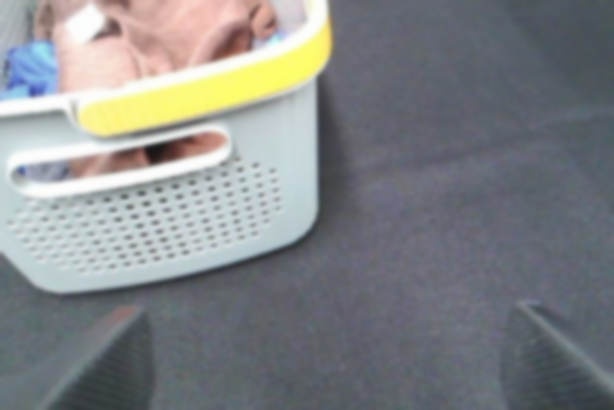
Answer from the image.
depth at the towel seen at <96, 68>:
44.7 centimeters
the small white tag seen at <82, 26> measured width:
3.3 centimeters
